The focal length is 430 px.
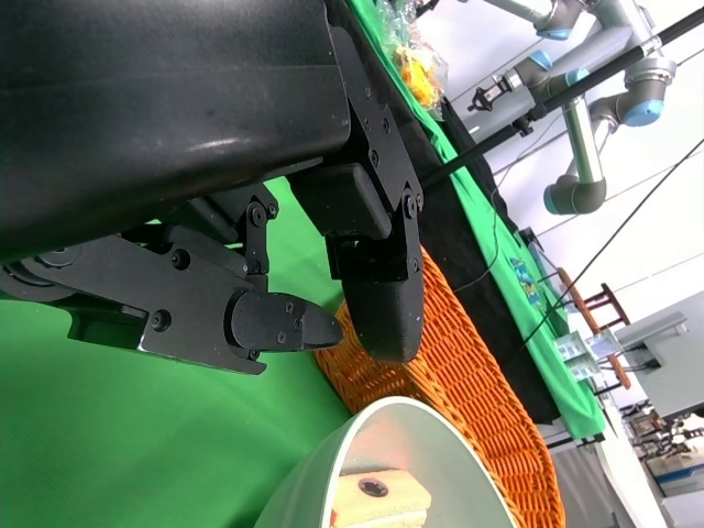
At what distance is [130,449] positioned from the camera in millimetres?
207

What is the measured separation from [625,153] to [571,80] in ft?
2.114

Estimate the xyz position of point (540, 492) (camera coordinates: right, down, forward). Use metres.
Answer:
(0.180, 0.226, 0.425)

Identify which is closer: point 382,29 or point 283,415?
point 283,415

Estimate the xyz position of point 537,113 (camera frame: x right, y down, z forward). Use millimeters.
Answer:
(338, -288, 815)

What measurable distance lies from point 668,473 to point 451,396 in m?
5.913

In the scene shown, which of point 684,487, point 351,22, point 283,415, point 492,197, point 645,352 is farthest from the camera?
point 684,487

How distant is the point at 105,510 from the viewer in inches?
7.36

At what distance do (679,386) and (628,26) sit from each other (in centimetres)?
115.3

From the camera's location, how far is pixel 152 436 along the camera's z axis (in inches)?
8.61

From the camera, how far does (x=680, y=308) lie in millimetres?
1419

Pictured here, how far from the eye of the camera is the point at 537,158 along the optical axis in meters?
1.780

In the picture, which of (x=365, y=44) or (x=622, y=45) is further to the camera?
(x=622, y=45)

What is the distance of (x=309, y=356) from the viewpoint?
35.5 centimetres

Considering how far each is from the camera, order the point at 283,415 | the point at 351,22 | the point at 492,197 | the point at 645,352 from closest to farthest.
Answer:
the point at 283,415 < the point at 351,22 < the point at 492,197 < the point at 645,352

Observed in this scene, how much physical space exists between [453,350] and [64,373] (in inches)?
14.14

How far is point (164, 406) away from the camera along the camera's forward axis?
0.232 meters

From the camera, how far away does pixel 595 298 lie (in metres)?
1.181

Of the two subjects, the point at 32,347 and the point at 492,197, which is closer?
the point at 32,347

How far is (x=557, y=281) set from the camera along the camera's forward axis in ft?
4.770

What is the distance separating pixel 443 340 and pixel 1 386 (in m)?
0.374

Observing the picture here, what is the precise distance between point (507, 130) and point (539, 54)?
651 mm

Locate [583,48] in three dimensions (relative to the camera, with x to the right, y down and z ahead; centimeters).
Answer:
(76.6, -74.1, 145.8)
